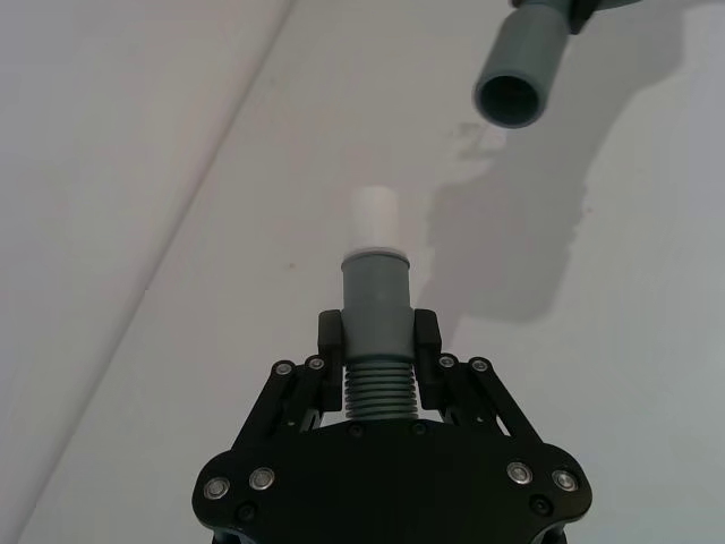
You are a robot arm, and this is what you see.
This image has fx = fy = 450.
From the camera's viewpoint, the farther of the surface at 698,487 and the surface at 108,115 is the surface at 108,115.
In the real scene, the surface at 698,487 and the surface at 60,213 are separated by 0.481 m, point to point.
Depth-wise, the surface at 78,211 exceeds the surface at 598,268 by 0.107 m.
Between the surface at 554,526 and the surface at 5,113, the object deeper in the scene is the surface at 5,113.
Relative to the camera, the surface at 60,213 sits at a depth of 0.382 m.
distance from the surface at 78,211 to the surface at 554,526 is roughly 0.439 m
